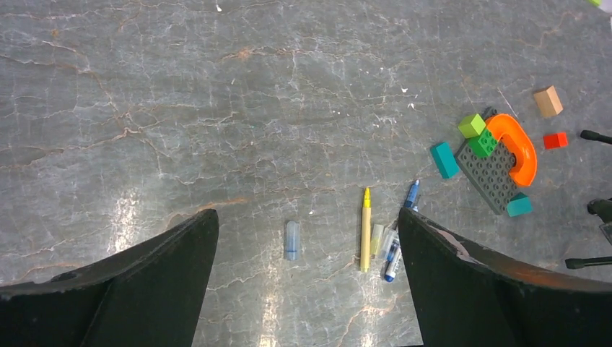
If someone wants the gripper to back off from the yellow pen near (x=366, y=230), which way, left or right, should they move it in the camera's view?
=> left
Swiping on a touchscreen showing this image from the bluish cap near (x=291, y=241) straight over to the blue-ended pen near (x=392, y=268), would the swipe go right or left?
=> right
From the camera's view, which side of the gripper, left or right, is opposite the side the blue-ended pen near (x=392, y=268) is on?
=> left
